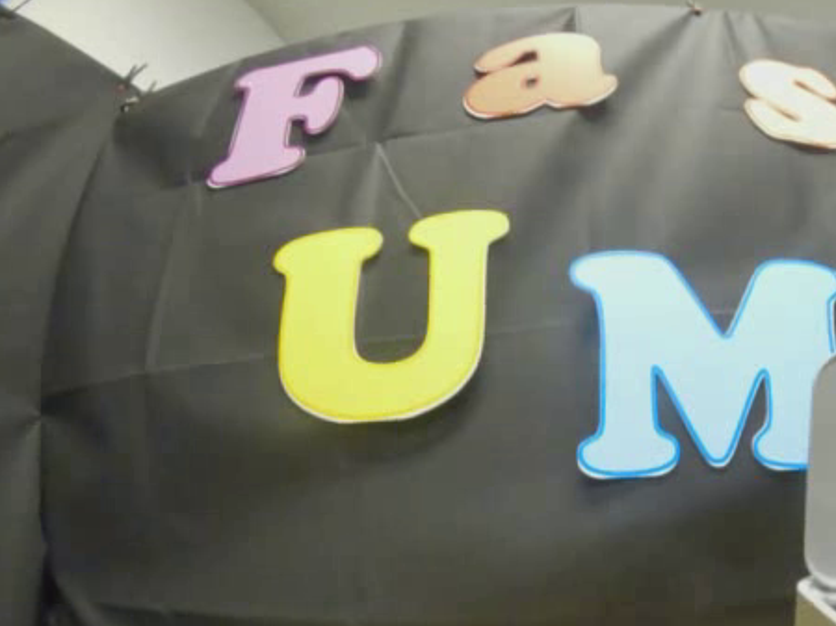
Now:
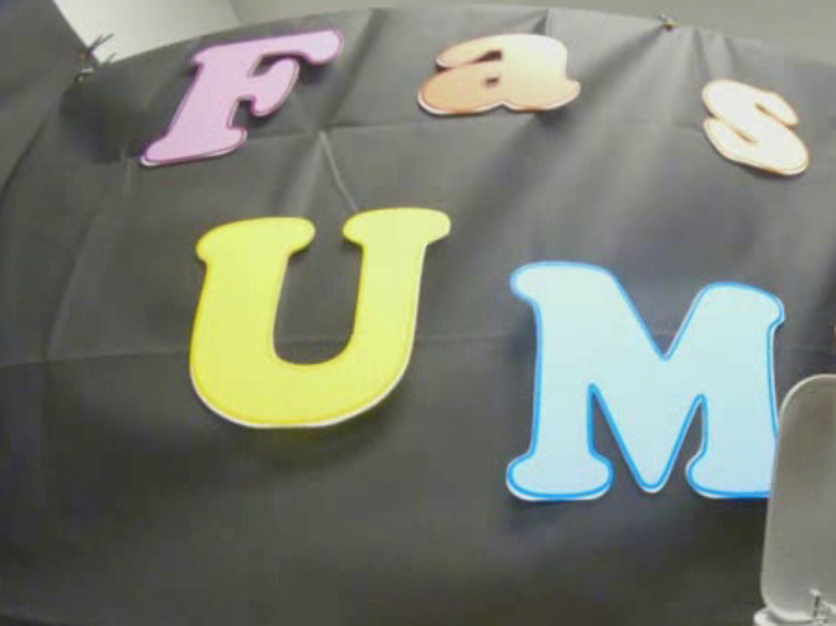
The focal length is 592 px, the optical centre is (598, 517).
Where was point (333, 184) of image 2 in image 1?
[395, 192]
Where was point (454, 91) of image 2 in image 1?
[496, 95]
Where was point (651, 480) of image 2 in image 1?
[717, 455]
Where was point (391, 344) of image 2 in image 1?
[463, 339]
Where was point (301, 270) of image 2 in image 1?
[374, 275]
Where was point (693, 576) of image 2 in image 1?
[765, 546]
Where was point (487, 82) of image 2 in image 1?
[527, 83]
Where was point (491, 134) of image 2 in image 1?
[538, 133]
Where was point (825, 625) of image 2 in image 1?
out of view
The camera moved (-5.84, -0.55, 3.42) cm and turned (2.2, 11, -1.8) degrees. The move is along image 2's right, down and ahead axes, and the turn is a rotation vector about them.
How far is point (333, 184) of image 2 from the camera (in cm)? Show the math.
Match in image 1: (395, 192)
Lens distortion: too large to triangulate
Depth ≈ 70.9 cm
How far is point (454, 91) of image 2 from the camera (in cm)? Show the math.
Match in image 1: (496, 95)
Lens distortion: too large to triangulate
Depth ≈ 73.8 cm
